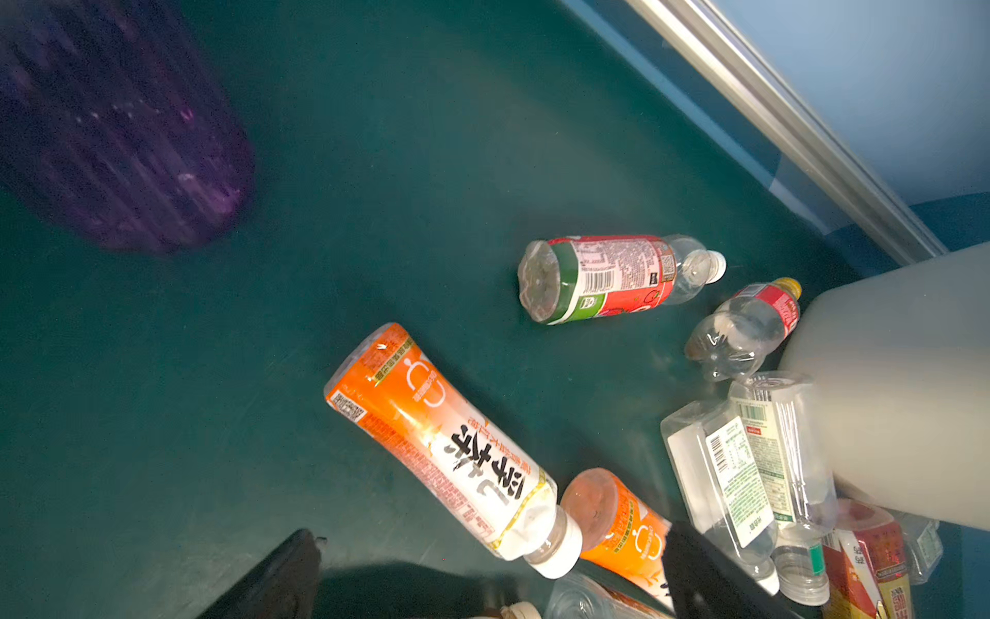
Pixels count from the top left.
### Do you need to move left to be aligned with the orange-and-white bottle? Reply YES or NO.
YES.

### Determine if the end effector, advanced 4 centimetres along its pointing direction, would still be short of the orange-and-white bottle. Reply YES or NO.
YES.

